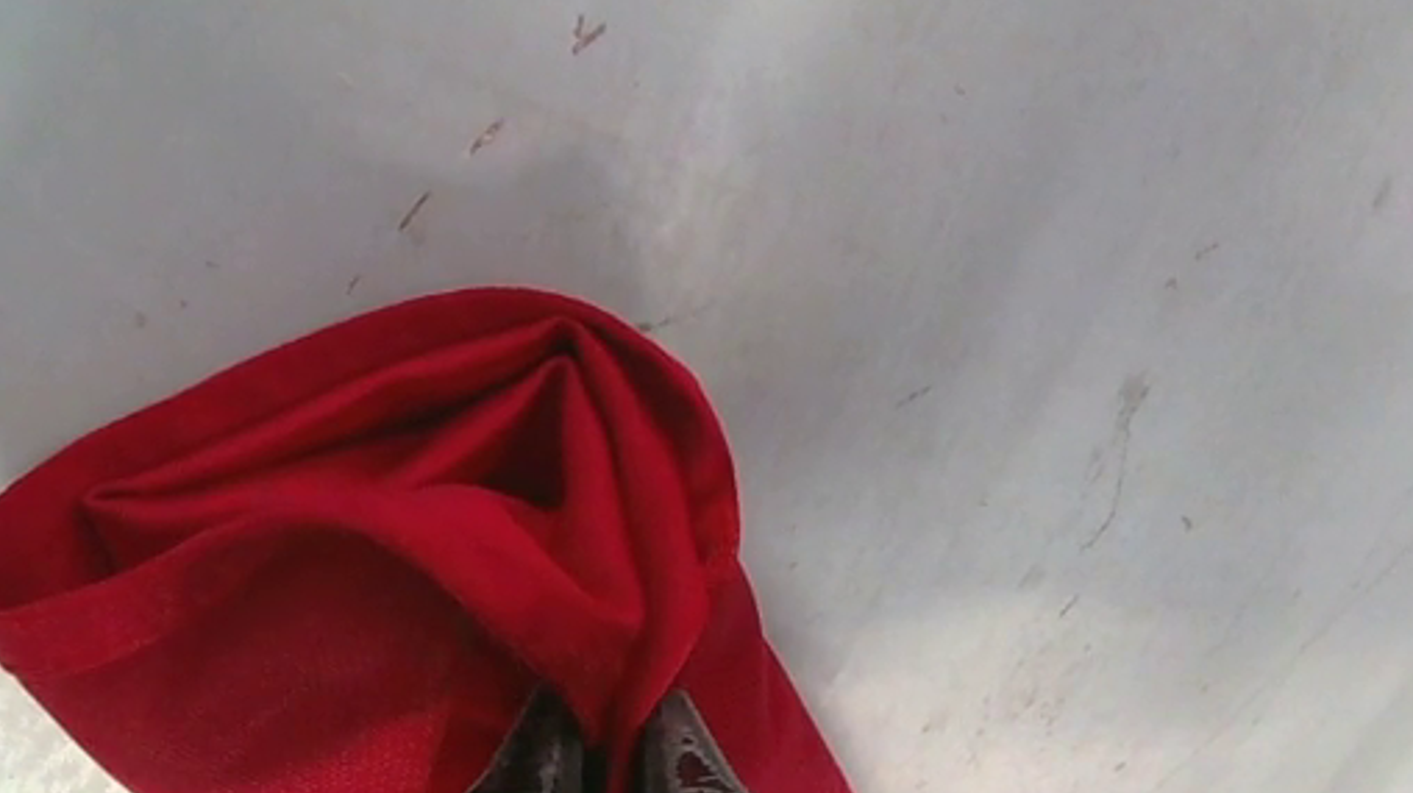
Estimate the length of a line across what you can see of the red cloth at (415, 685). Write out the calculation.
Actual size ≈ 8.2 cm
Edge pixels: (133, 792), (737, 564)
Apparent size = √((737 − 133)² + (792 − 564)²) = 646 px
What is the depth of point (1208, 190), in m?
0.207
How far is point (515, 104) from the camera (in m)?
0.129
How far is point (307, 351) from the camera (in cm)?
12.9
